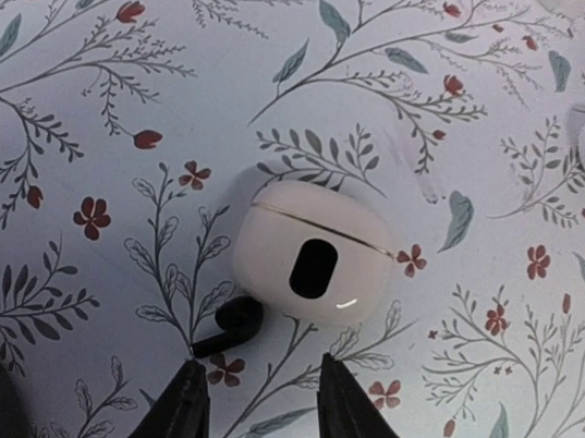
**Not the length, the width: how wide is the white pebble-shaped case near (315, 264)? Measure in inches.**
Approx. 2.1 in.

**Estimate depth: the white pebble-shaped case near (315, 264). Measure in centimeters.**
Approx. 11.4 cm.

